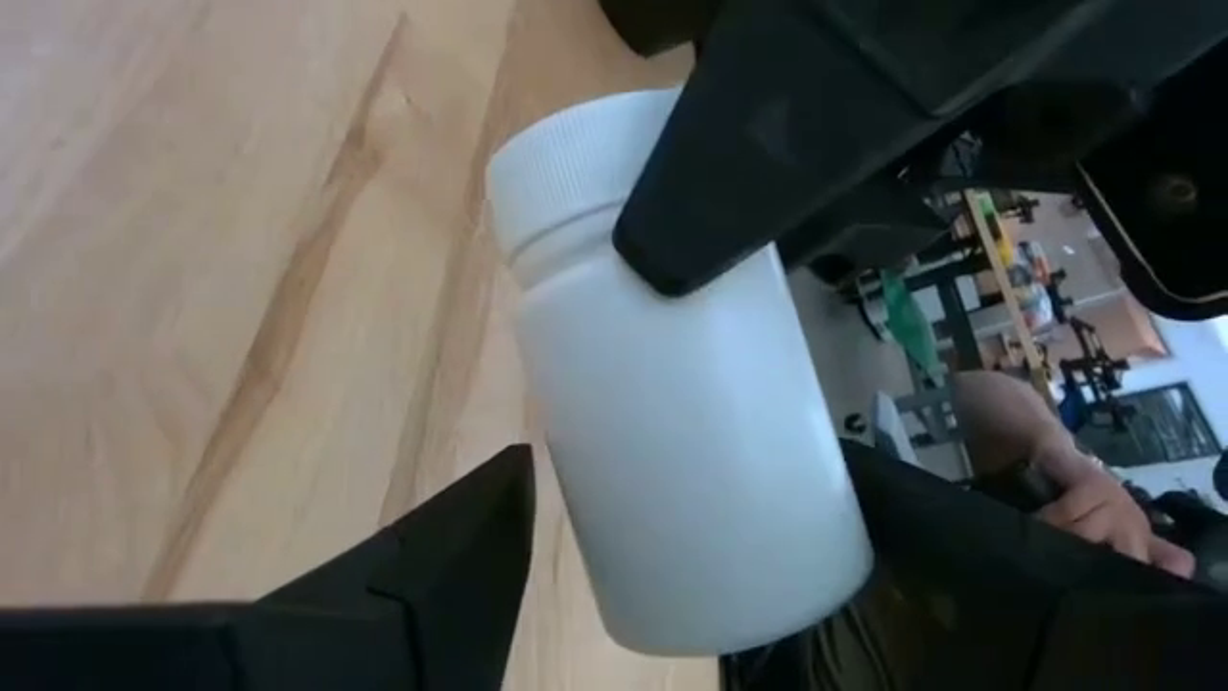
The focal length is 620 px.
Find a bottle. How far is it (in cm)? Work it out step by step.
Location: (710, 498)
Edge pixels: (583, 103), (756, 644)
Apparent span = √((756 - 583)² + (644 - 103)²) = 568 px
Actual span ≈ 7.2 cm
Depth = focal length · actual span / apparent span = 620 · 7.2 / 568 = 7.9 cm
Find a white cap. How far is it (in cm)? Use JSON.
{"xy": [565, 169], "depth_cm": 8.0}
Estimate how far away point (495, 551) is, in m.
0.08
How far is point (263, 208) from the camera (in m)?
0.17
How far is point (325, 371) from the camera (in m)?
0.17
